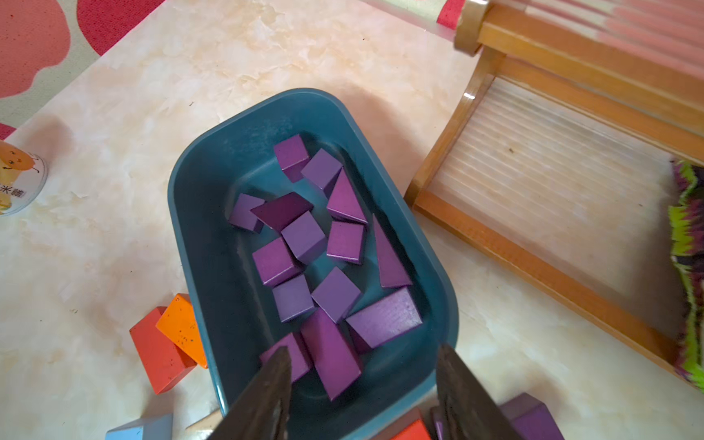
[request] How far does pixel <224, 335> lie from the point of view of this shot? Round it.
[reply] Somewhere near 0.20 meters.
[request] How far does pixel <122, 252> lie from the point of view of this shot? Round it.
[reply] Somewhere near 0.29 meters.
[request] How far does pixel <617, 0> lie from the point of view of this shot? Round it.
[reply] Somewhere near 0.12 meters.
[request] How far does pixel <72, 48> lie from the point of view of this shot? Round it.
[reply] Somewhere near 0.38 meters.
[request] How far does pixel <446, 239> lie from the point of view of this shot? Round it.
[reply] Somewhere near 0.26 meters.
[request] How far does pixel <540, 177> lie from the point of view of this shot? Round it.
[reply] Somewhere near 0.26 meters.
